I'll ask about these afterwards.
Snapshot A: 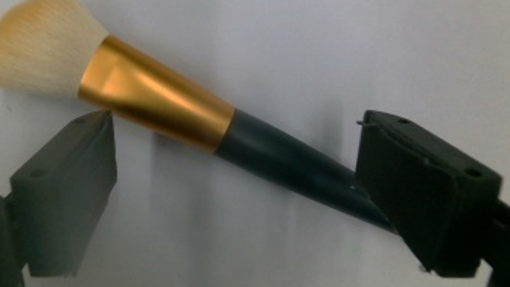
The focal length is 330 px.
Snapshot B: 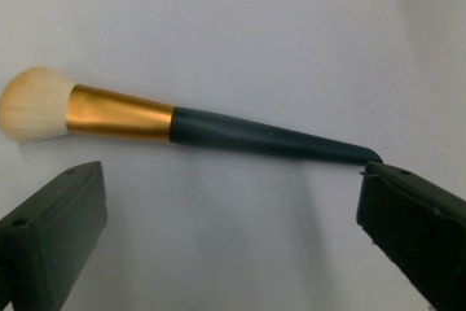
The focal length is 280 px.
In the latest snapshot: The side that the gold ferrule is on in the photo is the left.
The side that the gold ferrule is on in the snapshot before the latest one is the left.
